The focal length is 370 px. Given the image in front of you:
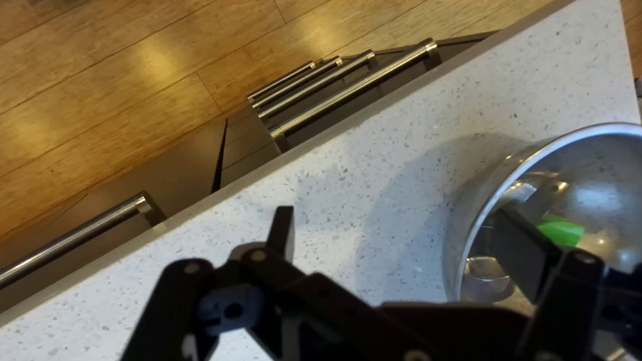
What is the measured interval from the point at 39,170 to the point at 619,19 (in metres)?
1.280

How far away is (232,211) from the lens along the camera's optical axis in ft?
0.848

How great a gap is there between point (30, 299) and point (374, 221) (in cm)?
25.5

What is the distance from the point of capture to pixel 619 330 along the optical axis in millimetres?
114

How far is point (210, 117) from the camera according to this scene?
1106mm

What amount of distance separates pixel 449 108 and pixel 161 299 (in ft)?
0.795

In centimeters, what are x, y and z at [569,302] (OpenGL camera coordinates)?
(5.9, -2.9, -8.8)

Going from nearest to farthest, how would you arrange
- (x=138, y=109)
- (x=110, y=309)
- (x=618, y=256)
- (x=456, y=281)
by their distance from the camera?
(x=456, y=281) < (x=110, y=309) < (x=618, y=256) < (x=138, y=109)

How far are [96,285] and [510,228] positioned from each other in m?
0.257

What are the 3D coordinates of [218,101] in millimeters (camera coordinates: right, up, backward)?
(-313, 242, -1101)

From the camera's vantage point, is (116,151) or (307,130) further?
(116,151)

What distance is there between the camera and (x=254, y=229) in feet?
0.872

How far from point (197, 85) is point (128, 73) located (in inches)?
7.20

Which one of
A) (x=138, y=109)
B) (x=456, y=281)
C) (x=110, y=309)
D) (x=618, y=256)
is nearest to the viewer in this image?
(x=456, y=281)

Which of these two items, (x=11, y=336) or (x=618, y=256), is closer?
(x=11, y=336)

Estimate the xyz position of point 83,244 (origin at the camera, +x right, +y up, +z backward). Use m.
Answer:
(-0.207, -0.054, -0.317)

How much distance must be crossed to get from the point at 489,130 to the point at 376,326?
25.3 cm

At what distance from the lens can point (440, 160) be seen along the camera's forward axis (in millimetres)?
286

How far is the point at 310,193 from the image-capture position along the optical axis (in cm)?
26.8

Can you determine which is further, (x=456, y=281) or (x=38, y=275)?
(x=38, y=275)

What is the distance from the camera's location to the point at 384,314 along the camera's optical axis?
0.083 metres

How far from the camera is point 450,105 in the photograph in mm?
276

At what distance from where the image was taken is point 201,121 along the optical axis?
1.103 meters
